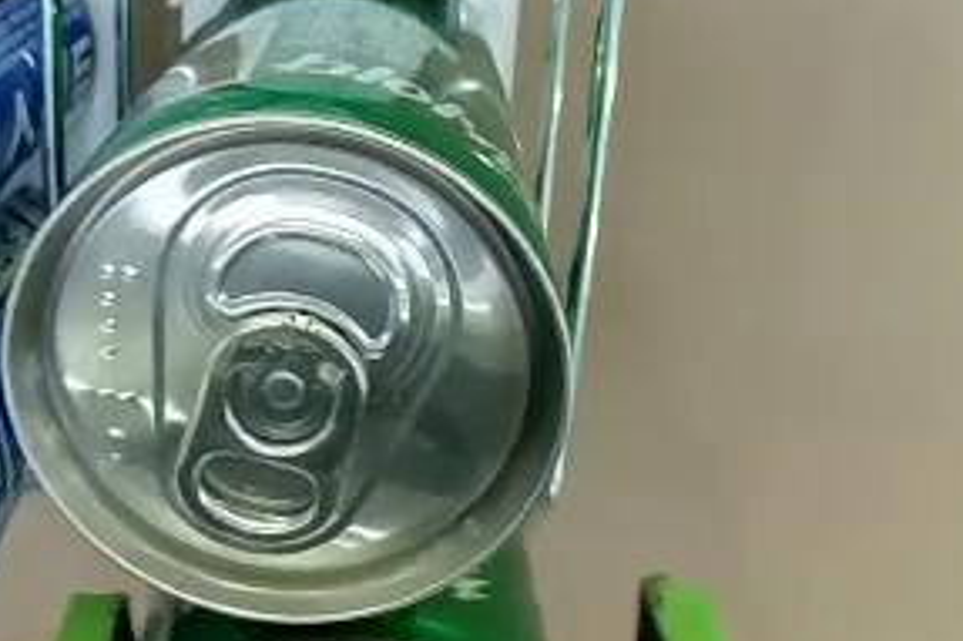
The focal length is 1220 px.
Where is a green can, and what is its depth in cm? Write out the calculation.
Pixel: (286, 320)
Edge pixels: (111, 140), (545, 483)
Size in pixels = √((545 - 111)² + (483 - 140)²) = 553 px
Physical size ≈ 5.0 cm
Distance = focal length · physical size / size in pixels = 1220 · 5.0 / 553 = 11.0 cm
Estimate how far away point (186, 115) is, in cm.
10.3
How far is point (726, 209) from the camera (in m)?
0.253
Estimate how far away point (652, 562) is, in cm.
28.7
